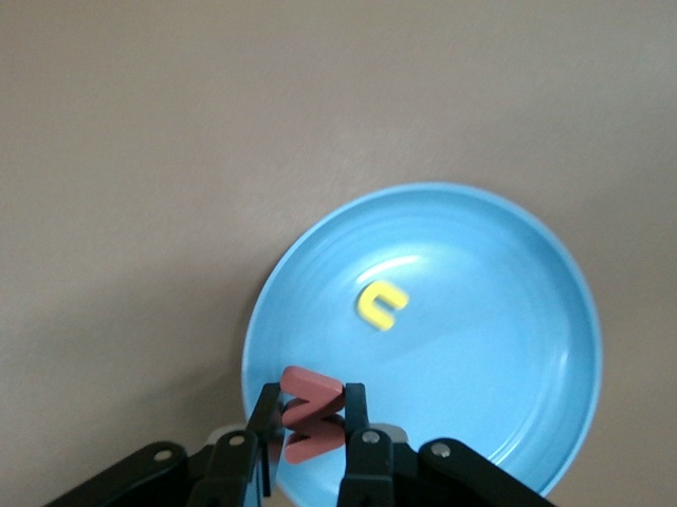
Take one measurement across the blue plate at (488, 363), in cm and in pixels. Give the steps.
Real span ~ 18.7 cm
Edge pixels: (270, 276), (601, 366)
Span in the image = sqrt((601 - 270)**2 + (366 - 276)**2) = 343 px
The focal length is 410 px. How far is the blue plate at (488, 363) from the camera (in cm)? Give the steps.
Distance = focal length * real span / span in the image = 410 * 18.7 / 343 = 22.4 cm
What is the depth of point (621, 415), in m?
0.258
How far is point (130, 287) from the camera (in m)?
0.221
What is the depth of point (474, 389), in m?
0.240
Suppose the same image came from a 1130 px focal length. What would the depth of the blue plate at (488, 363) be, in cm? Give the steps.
Distance = focal length * real span / span in the image = 1130 * 18.7 / 343 = 61.6 cm
